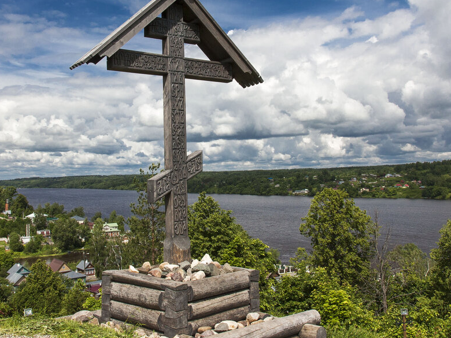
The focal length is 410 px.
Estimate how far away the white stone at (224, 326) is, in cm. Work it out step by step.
Edges: (214, 328), (238, 323)
True size ≈ 33.4 cm
Size in pixels = sqrt((238 - 214)^2 + (328 - 323)^2) = 25 px
Distance = focal length * true size / size in pixels = 410 * 33.4 / 25 = 547.8 cm
